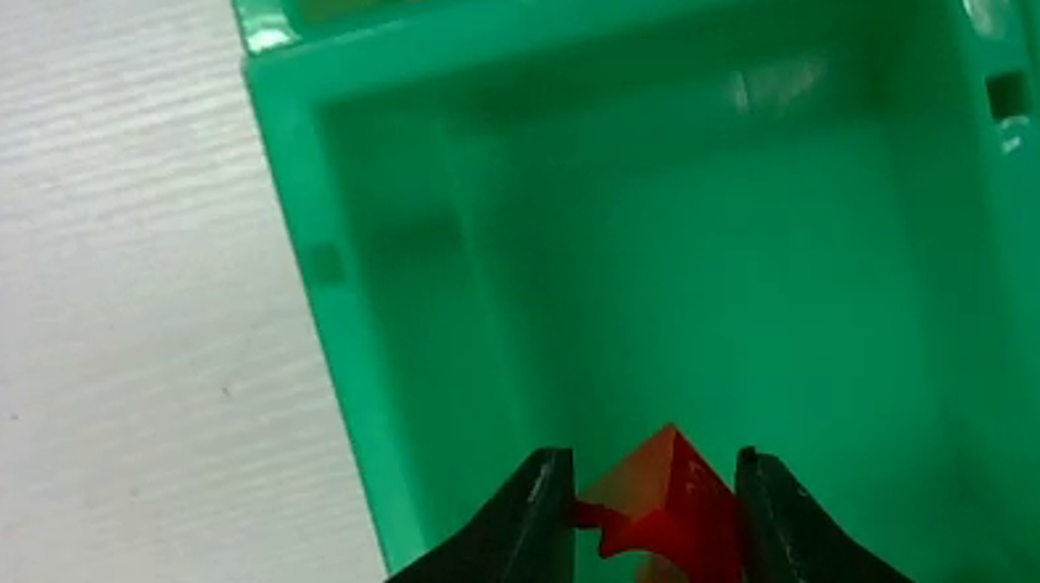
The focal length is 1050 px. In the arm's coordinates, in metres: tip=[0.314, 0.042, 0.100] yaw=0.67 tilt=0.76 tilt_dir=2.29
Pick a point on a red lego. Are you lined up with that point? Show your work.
Red lego: pixel (677, 542)
Spot straight below the gripper: (653, 476)
Gap right in the picture ≈ 0.003 m
Gap up in the picture ≈ -0.004 m
Picture right, in the arm's axes = (cos(yaw), sin(yaw)) = (cos(0.67), sin(0.67)) = (0.784, 0.621)
Picture up, in the arm's axes = (-sin(yaw), cos(yaw)) = (-0.621, 0.784)
Move = gap right × picture right + gap up × picture up = 0.003 × (0.784, 0.621) + (-0.004) × (-0.621, 0.784) = (0.005, -0.001) m
New position = tip + move = (0.314, 0.042) + (0.005, -0.001) = (0.319, 0.041) m
Length of the move = √(0.005² + (-0.001)²) = 0.005 m
Lined up (within 0.02 m)? 0.005 < 0.02, so yes
